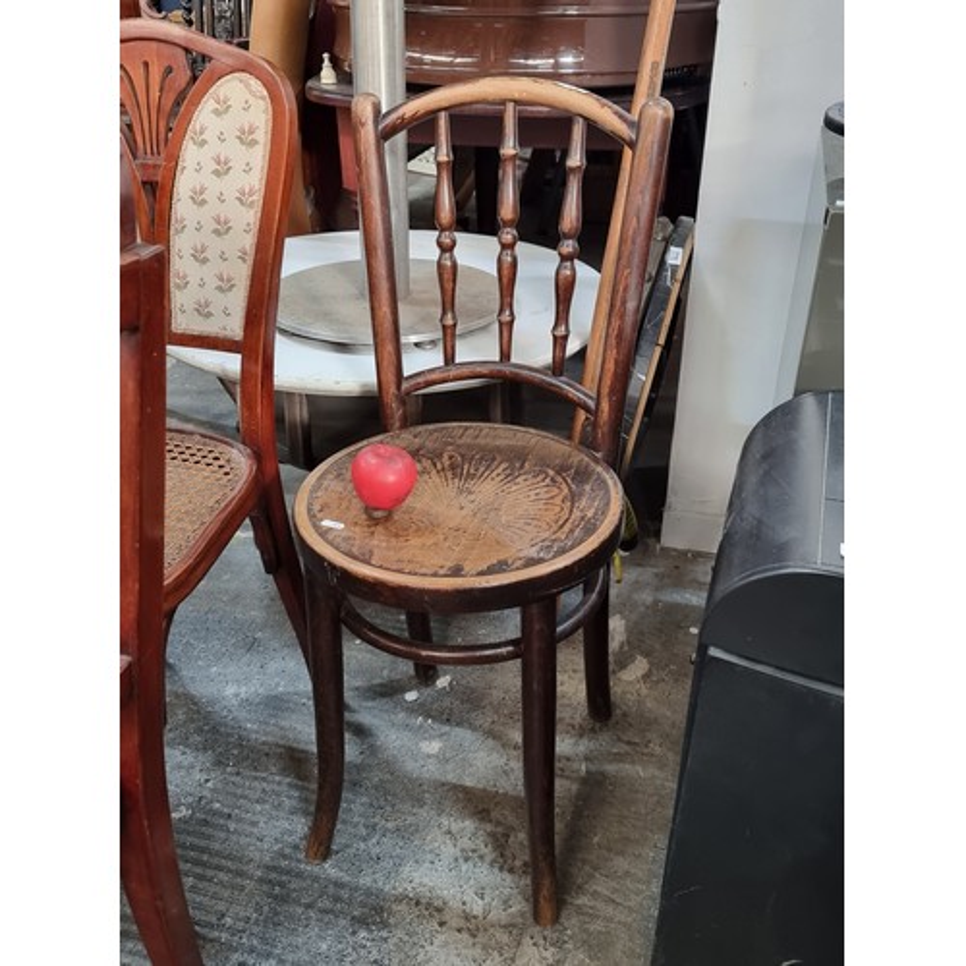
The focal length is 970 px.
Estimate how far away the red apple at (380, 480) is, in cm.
118.5
